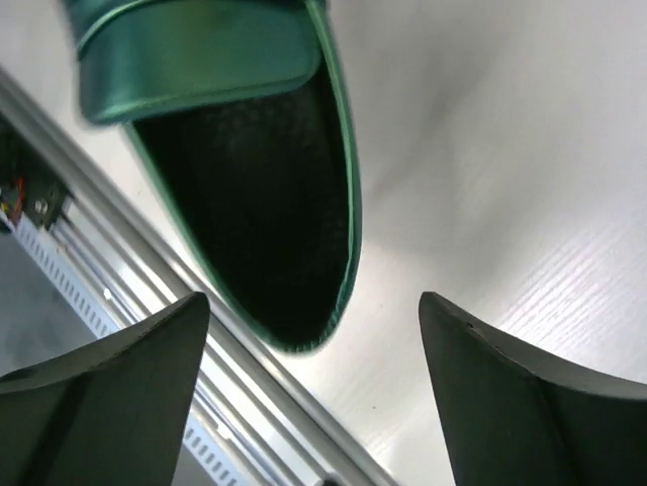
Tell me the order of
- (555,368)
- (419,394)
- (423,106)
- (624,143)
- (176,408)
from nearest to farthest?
(555,368) < (176,408) < (624,143) < (423,106) < (419,394)

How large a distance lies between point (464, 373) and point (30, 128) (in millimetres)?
542

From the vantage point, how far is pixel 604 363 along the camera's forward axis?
245 millimetres

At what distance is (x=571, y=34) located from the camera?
0.229 m

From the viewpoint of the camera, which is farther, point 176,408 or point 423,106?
point 423,106

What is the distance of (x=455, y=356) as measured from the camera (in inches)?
4.67

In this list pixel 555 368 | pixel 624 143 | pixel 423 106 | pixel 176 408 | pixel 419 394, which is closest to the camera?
pixel 555 368

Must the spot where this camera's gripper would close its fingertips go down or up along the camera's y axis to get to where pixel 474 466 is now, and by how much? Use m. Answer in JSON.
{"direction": "down", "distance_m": 0.039}

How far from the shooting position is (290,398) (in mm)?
353

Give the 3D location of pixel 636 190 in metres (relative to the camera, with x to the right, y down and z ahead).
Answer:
(0.181, -0.032, 0.226)

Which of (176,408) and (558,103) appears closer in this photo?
(176,408)

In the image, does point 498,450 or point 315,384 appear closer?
point 498,450

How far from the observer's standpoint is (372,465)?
0.327 m

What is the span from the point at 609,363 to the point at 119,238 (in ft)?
1.442

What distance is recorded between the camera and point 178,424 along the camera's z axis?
0.406 ft

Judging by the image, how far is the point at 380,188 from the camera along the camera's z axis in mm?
291

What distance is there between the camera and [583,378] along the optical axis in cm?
7.3

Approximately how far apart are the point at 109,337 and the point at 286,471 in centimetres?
32.5

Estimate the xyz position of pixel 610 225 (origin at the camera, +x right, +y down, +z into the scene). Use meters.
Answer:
(0.171, -0.013, 0.234)

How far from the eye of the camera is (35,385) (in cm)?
6.6

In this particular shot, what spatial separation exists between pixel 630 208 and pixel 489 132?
0.092m

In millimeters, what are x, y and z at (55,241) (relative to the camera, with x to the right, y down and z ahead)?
(-318, -6, 465)

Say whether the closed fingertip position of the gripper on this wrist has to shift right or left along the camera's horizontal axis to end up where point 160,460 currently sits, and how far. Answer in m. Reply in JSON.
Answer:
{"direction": "left", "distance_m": 0.042}

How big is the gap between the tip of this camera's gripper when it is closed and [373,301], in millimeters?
164

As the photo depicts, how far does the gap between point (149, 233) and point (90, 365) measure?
13.71 inches

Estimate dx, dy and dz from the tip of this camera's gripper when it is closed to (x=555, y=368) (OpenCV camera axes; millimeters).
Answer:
(51, 5, -69)

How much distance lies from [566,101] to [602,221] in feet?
0.245
